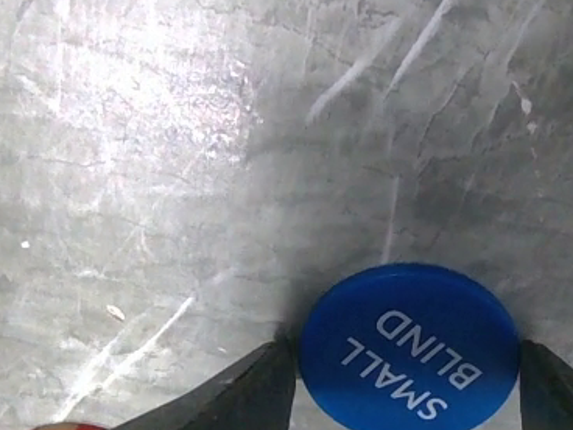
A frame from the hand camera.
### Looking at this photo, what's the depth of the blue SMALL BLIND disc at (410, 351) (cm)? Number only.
14.0

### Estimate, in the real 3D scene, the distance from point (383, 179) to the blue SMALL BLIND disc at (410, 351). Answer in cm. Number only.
3.8

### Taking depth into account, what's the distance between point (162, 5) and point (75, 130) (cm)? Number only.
3.0

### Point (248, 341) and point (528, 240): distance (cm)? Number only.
6.6

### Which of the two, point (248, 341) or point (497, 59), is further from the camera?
point (248, 341)

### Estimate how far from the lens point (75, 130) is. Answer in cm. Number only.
13.6

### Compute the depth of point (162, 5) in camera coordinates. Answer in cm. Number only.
12.2

